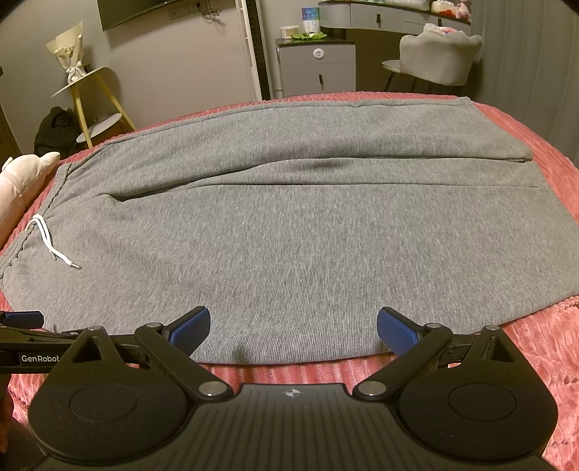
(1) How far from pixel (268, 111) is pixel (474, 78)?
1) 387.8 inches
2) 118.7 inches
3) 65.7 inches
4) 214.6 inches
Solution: 3
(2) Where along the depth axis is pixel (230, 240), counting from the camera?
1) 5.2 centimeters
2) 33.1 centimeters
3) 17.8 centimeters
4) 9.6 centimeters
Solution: 2
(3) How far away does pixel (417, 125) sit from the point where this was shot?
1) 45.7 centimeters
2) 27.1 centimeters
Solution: 1
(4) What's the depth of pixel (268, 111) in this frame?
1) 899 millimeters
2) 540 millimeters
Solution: 2
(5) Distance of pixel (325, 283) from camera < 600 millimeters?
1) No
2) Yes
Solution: 2
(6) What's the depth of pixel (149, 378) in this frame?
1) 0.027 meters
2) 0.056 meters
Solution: 2
